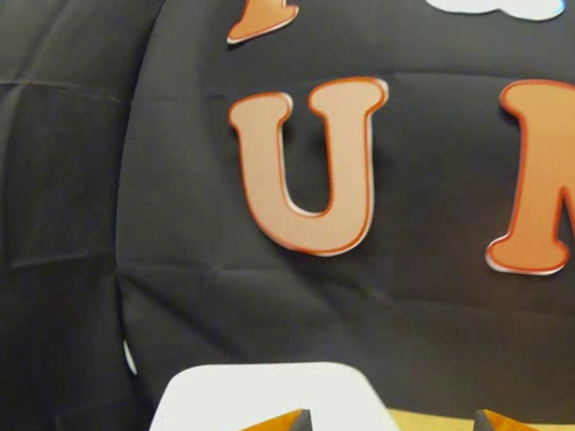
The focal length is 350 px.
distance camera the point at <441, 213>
Approximately 472 mm.

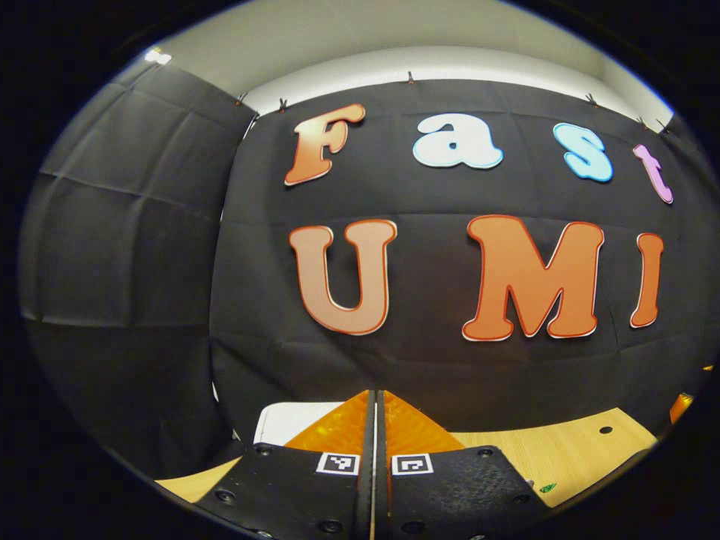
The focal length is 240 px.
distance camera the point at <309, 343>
Approximately 706 mm.

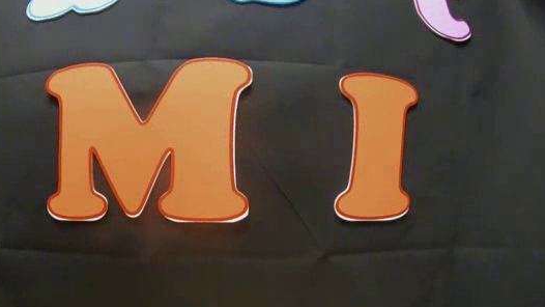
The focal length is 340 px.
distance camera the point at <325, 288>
Approximately 537 mm.

